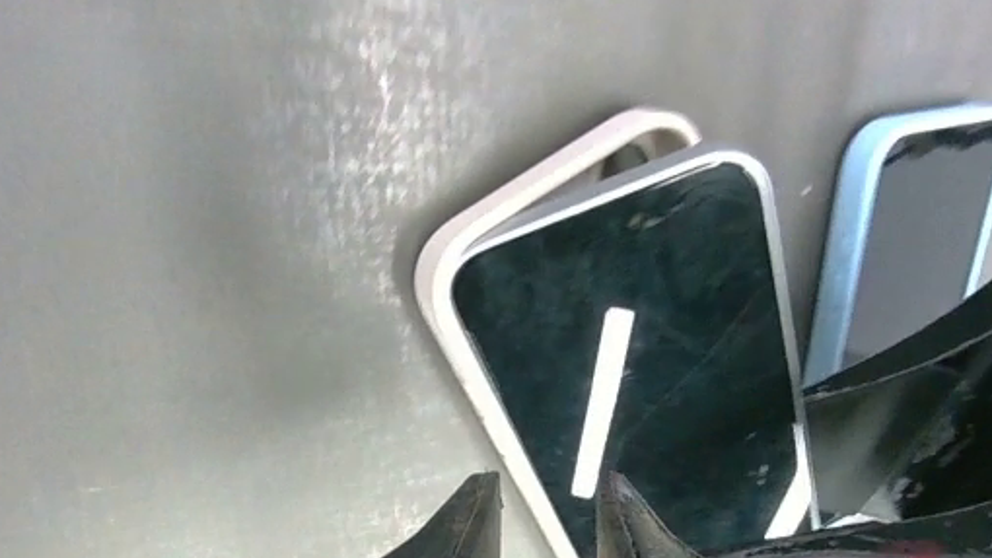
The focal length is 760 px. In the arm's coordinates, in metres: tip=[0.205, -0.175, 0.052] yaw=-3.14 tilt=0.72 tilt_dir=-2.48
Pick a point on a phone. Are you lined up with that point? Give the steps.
Phone: at (623, 313)
Going straight down, the gripper lands at: (445, 409)
Error right in the picture ≈ 0.035 m
Error up in the picture ≈ 0.023 m
Picture right, in the arm's axes = (cos(yaw), sin(yaw)) = (cos(-3.14), sin(-3.14)) = (-1.000, -0.002)
Picture up, in the arm's axes = (-sin(yaw), cos(yaw)) = (0.002, -1.000)
Move = error right * picture right + error up * picture up = 0.035 * (-1.000, -0.002) + 0.023 * (0.002, -1.000) = (-0.035, -0.023) m
New position = tip + move = (0.205, -0.175) + (-0.035, -0.023) = (0.170, -0.198) m
Distance to move = sqrt((-0.035)^2 + (-0.023)^2) = 0.042 m
Lined up (within 0.02 m)? 0.042 >= 0.02, so no
